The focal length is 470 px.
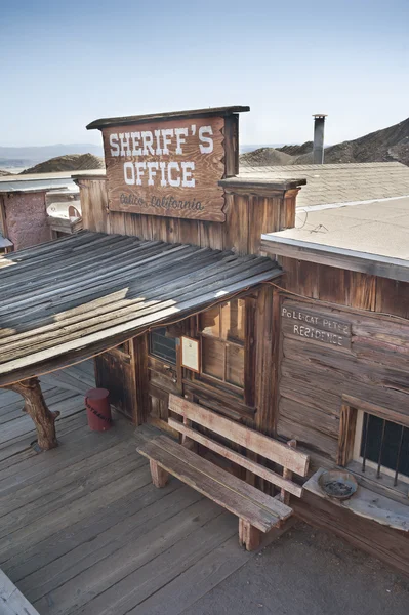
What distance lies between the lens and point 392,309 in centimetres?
449

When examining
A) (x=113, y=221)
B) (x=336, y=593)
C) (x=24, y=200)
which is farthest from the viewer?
(x=24, y=200)

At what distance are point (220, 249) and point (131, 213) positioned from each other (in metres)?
1.98

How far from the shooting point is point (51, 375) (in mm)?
10289

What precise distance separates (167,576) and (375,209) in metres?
5.70

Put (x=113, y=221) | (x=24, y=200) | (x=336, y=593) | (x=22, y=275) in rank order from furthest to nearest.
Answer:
(x=24, y=200) > (x=113, y=221) > (x=22, y=275) > (x=336, y=593)

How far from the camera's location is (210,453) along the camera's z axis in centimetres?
719

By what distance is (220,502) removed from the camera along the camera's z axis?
18.1ft

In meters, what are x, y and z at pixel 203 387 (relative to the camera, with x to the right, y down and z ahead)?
(-0.01, 1.15, 6.78)

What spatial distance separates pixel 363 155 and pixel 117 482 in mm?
39207

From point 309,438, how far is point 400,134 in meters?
42.8

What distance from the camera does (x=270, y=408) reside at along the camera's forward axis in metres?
5.88

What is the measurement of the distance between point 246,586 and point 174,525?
126 centimetres

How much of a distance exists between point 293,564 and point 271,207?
4.08 meters

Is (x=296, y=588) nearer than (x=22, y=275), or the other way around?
(x=296, y=588)

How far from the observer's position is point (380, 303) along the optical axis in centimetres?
456

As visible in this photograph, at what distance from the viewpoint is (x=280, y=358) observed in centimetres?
564

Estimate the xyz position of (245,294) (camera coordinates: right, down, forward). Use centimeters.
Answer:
(45, -14, 525)

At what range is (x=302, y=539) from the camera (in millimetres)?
5742

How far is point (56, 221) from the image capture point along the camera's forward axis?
10836 mm

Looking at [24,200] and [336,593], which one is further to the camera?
[24,200]

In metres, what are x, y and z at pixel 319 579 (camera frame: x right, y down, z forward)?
(1.26, 2.98, 5.18)

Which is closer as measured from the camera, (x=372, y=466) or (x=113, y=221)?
(x=372, y=466)
